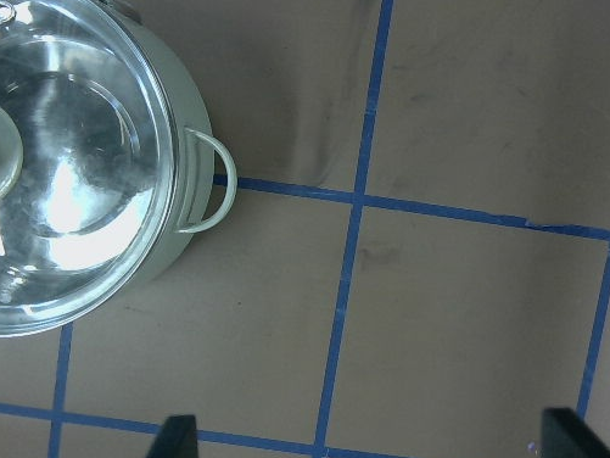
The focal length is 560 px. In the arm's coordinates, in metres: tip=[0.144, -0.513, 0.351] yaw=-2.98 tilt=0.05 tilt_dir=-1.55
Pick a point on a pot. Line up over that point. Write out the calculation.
Pot: at (74, 147)
Spot straight below the gripper: (335, 263)
Offset right in the picture: about -0.172 m
Offset up in the picture: about 0.096 m
Picture right, in the arm's axes = (cos(yaw), sin(yaw)) = (cos(-2.98), sin(-2.98)) = (-0.987, -0.161)
Picture up, in the arm's axes = (-sin(yaw), cos(yaw)) = (0.161, -0.987)
Move = offset right * picture right + offset up * picture up = -0.172 * (-0.987, -0.161) + 0.096 * (0.161, -0.987) = (0.185, -0.067) m
Target = tip + move = (0.144, -0.513) + (0.185, -0.067) = (0.329, -0.580) m
Distance to move = sqrt(0.185^2 + (-0.067)^2) = 0.197 m
Lined up to begin with (within 0.02 m)? 0.197 >= 0.02, so no
